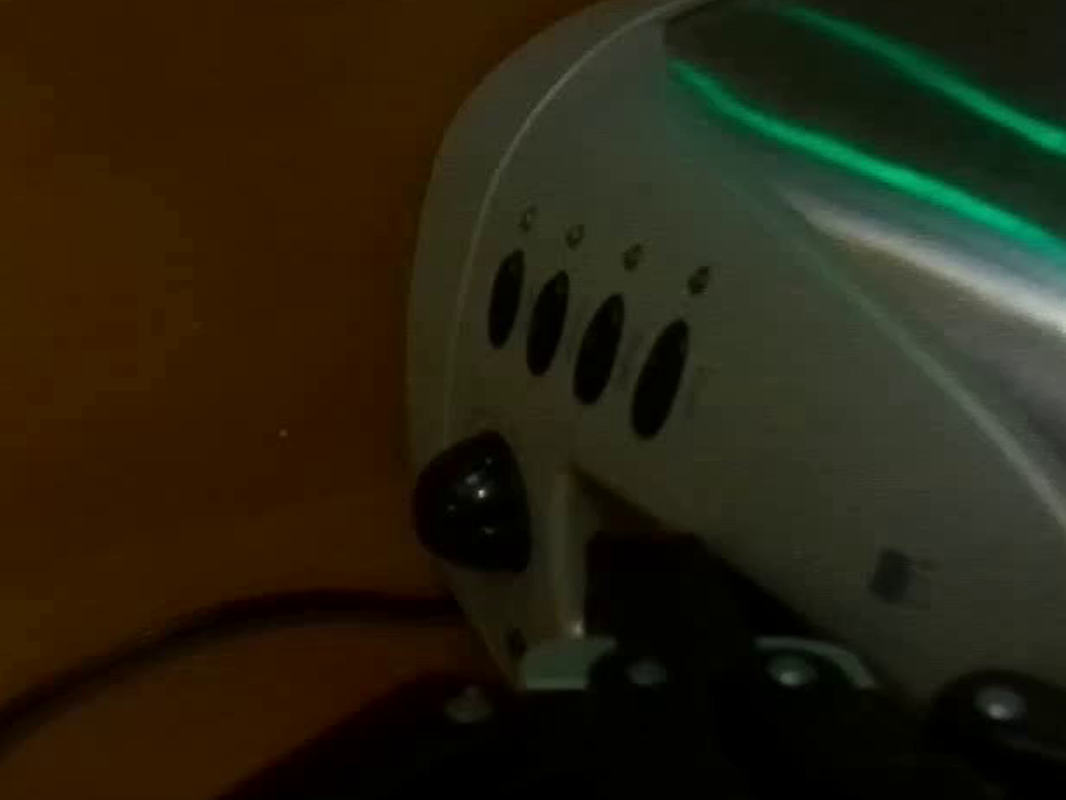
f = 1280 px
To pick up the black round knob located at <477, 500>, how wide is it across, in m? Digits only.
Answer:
0.020
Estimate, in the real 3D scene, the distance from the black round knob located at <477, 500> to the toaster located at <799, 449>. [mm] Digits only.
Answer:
67
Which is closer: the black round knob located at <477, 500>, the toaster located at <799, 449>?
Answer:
toaster
